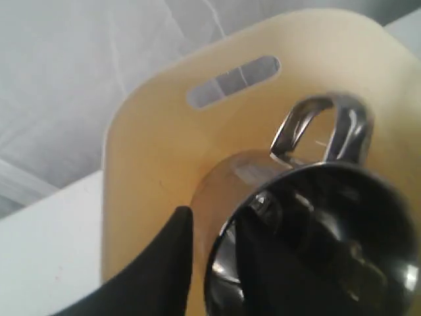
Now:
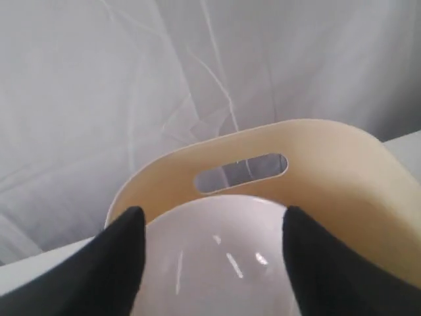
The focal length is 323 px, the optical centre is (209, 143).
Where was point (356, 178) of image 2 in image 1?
[351, 65]
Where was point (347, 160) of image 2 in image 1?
[342, 48]
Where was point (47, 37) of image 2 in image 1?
out of view
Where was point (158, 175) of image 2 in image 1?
[150, 97]
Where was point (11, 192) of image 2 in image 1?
[14, 142]
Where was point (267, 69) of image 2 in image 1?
out of view
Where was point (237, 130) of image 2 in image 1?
[227, 42]
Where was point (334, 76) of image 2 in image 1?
out of view
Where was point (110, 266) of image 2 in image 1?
on the gripper
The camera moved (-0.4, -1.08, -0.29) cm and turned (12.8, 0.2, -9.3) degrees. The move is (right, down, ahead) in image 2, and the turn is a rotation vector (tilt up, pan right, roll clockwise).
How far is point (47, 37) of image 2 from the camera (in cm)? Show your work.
Same point in image 1: out of view, so can't triangulate
Estimated depth ≈ 30.6 cm
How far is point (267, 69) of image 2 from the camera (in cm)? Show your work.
Same point in image 1: out of view, so can't triangulate
Estimated depth ≈ 37.9 cm
